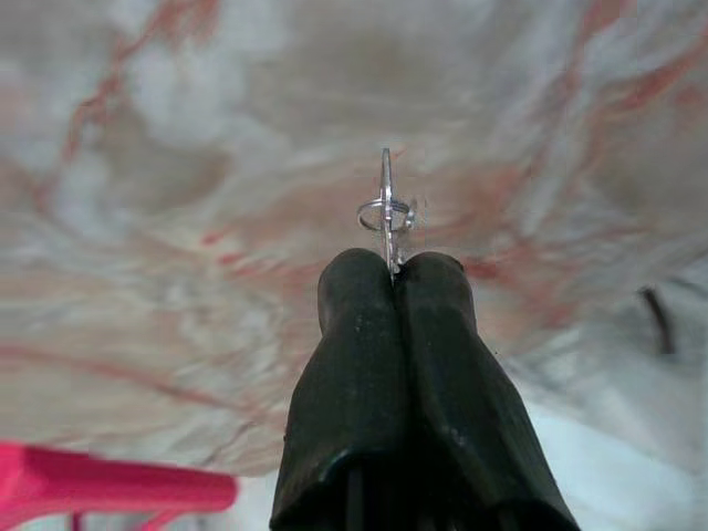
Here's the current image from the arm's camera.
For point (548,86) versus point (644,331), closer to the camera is point (548,86).
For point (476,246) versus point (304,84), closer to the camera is point (304,84).
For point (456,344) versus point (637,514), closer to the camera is point (456,344).
